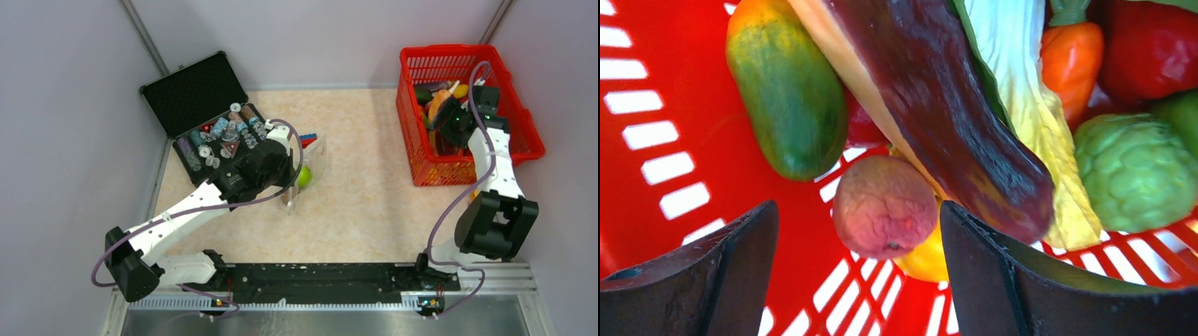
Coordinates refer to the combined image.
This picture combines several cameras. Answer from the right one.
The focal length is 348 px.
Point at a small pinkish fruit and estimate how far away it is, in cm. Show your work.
Position in the image: (885, 206)
Edge pixels: (845, 245), (917, 173)
Apparent size = √((917 − 845)² + (245 − 173)²) = 102 px
True size ≈ 6.1 cm
Distance from the camera = focal length × true size / apparent size = 348 × 6.1 / 102 = 20.8 cm
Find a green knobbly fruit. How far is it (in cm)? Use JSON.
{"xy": [1139, 172], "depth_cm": 18.6}
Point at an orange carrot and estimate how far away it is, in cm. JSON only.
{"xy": [1072, 55], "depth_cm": 22.7}
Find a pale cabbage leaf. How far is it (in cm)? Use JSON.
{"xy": [1017, 107], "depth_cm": 19.5}
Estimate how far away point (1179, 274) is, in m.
0.174
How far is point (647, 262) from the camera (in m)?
0.081
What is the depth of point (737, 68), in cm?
17.8
